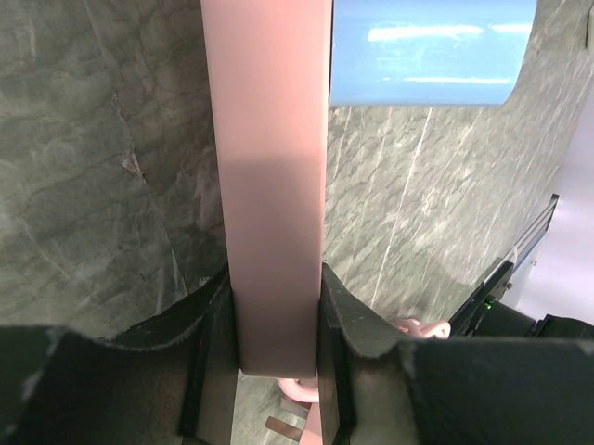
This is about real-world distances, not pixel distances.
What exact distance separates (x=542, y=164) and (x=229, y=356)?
0.50m

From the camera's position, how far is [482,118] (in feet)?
0.89

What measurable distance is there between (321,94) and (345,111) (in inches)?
3.38

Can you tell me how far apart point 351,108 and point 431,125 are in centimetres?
8.0

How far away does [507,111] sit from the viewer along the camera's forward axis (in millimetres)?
301

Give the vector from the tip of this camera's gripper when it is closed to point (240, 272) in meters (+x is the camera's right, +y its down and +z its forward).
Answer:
(-0.010, -0.004, -0.045)

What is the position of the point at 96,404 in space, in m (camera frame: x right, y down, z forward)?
(-0.024, 0.021, 0.042)

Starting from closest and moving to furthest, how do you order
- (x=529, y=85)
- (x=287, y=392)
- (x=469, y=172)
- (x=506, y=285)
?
(x=287, y=392) → (x=469, y=172) → (x=529, y=85) → (x=506, y=285)

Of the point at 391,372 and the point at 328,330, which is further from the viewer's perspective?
the point at 328,330

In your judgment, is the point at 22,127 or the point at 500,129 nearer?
the point at 22,127

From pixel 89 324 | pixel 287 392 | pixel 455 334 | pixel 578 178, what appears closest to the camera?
pixel 89 324

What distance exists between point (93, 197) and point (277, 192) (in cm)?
5.4

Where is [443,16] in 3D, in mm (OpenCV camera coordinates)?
(37, -52, 89)

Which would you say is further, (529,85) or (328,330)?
(529,85)

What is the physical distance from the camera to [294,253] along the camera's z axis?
10.0cm

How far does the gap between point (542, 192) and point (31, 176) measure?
60.8cm

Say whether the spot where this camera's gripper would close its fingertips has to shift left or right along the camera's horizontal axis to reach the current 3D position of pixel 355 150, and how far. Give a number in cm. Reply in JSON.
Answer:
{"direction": "right", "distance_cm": 3.5}

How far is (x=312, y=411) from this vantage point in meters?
0.20

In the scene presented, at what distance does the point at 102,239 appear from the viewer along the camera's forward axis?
4.30 inches

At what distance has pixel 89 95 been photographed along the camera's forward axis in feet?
0.30

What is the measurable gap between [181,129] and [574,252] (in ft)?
2.45

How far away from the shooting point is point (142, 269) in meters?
0.12

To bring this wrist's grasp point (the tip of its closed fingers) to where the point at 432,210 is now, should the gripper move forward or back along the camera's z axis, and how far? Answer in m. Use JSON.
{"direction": "forward", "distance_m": 0.121}

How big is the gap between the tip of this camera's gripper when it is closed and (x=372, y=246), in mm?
95

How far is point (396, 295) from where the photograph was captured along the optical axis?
0.934 feet

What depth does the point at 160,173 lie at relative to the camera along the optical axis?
11.4 centimetres

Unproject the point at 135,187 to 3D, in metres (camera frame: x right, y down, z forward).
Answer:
(-0.049, -0.011, 0.110)
